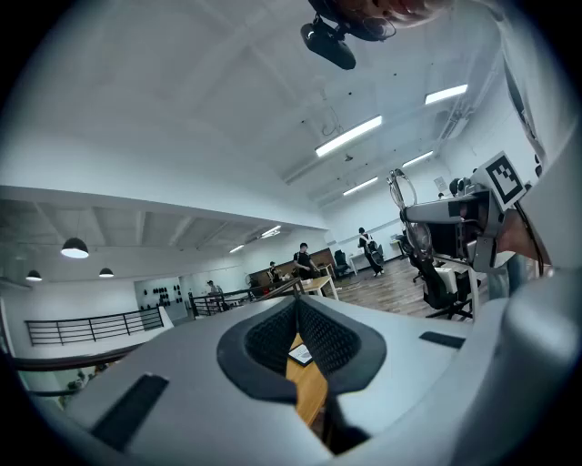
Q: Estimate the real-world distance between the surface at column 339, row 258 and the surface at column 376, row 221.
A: roughly 2.260 m
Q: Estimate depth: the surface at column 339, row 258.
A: roughly 5.882 m
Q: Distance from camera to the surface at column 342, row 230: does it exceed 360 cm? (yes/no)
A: yes
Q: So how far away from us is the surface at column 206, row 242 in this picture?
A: roughly 5.776 m
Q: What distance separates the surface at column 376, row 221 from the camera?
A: roughly 5.332 m
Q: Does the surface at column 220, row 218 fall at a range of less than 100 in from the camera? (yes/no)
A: yes
